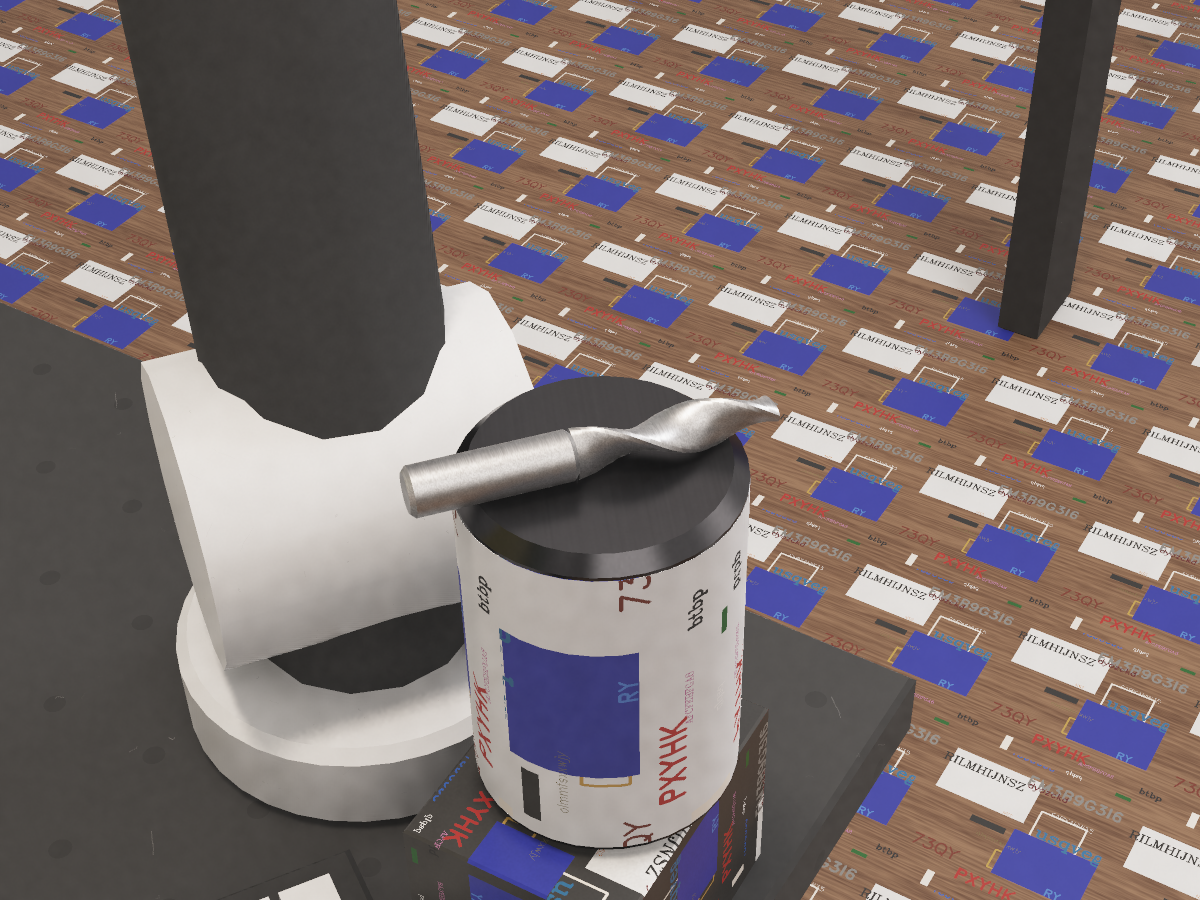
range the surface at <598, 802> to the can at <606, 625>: 66 millimeters
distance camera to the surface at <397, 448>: 558 millimeters
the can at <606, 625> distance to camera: 462 millimeters
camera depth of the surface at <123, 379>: 791 millimeters
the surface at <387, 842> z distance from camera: 613 millimeters
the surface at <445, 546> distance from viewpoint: 570 millimeters
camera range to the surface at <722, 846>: 564 millimeters
